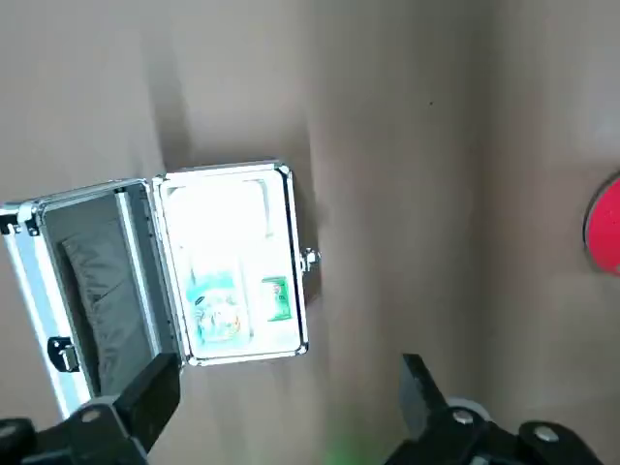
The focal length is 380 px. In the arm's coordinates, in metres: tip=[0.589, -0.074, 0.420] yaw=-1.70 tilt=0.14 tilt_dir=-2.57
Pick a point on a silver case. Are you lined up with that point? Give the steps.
Silver case: at (232, 262)
Going straight down, the gripper lands at: (286, 221)
Error right in the picture ~ -0.073 m
Error up in the picture ~ -0.057 m
Picture right, in the arm's axes = (cos(yaw), sin(yaw)) = (cos(-1.70), sin(-1.70)) = (-0.129, -0.992)
Picture up, in the arm's axes = (-sin(yaw), cos(yaw)) = (0.992, -0.129)
Move = error right * picture right + error up * picture up = -0.073 * (-0.129, -0.992) + (-0.057) * (0.992, -0.129) = (-0.047, 0.080) m
New position = tip + move = (0.589, -0.074) + (-0.047, 0.080) = (0.542, 0.006) m
Length of the move = sqrt((-0.047)**2 + 0.080**2) = 0.093 m
Lined up (within 0.02 m)? 0.093 >= 0.02, so no
